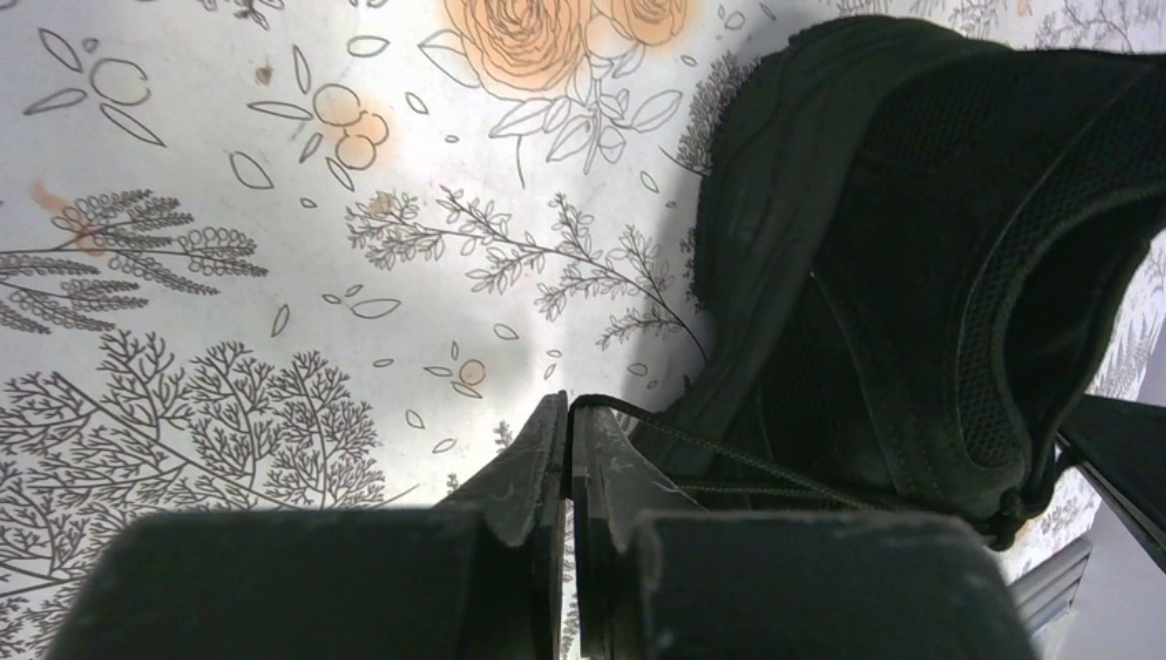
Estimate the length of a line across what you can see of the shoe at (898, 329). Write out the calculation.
True size ≈ 12.1 cm
Endpoints: (855, 492), (977, 41)
Size in the image = sqrt((977 - 855)^2 + (492 - 41)^2) = 467 px
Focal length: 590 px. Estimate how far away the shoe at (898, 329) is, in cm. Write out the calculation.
Distance from the camera = focal length * true size / size in the image = 590 * 12.1 / 467 = 15.3 cm
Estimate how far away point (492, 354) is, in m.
0.16
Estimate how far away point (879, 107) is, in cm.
15.2
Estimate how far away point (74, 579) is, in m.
0.12
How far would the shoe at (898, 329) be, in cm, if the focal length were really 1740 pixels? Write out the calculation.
Distance from the camera = focal length * true size / size in the image = 1740 * 12.1 / 467 = 45.1 cm
